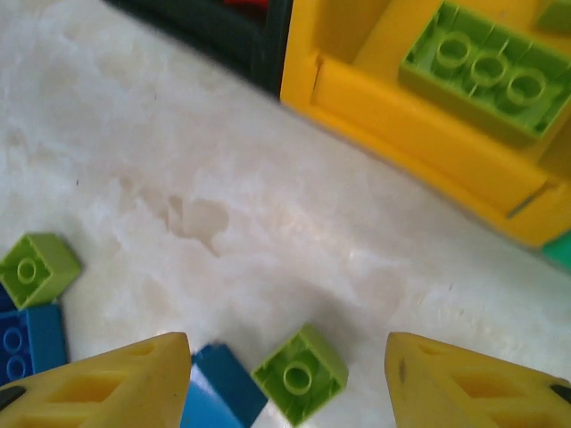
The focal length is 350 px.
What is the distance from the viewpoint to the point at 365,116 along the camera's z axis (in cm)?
13.9

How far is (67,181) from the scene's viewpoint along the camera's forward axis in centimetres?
22.2

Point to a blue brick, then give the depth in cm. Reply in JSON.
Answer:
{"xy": [219, 397], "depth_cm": 15.6}

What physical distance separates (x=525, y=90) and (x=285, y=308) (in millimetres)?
146

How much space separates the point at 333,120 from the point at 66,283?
181 millimetres

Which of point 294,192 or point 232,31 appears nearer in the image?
point 232,31

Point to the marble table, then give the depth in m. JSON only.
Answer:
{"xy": [268, 214], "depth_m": 0.188}

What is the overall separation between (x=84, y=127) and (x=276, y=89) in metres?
0.141

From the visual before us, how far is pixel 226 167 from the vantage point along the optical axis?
19.5 cm

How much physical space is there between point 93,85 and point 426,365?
0.794 feet

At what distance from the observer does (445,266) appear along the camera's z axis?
16.5 centimetres

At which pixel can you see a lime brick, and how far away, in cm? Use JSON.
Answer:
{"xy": [299, 373], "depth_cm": 16.0}

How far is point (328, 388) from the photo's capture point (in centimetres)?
15.6

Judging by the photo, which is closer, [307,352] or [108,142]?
[307,352]

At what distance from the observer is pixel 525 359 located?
15.4cm

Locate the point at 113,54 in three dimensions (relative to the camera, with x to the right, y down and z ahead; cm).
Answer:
(-10.8, -10.3, 21.9)

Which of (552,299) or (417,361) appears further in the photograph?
(552,299)

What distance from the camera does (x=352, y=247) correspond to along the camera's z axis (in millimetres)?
176

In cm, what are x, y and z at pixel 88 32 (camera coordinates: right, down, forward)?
(-12.7, -12.0, 22.4)

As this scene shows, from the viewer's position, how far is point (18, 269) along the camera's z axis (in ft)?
0.655
